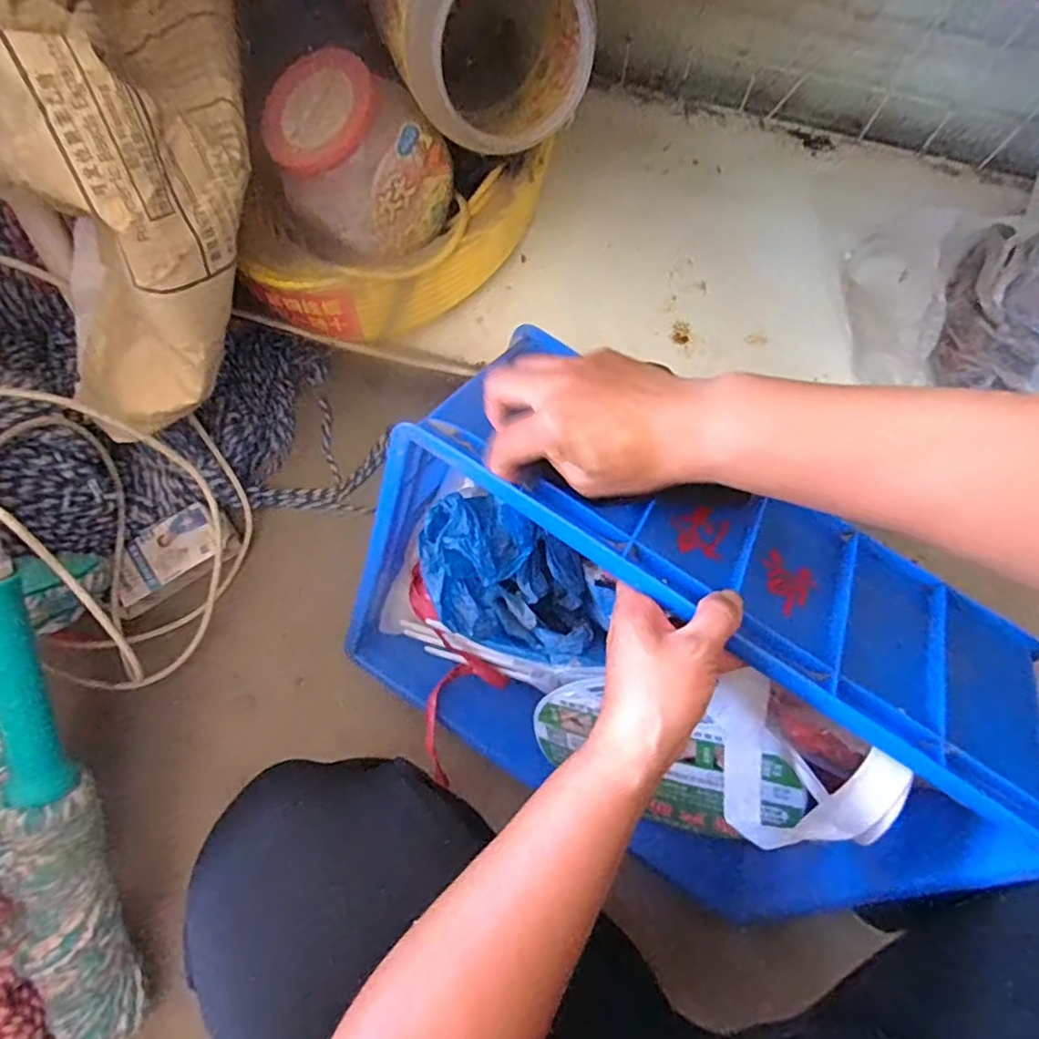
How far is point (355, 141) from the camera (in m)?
0.497
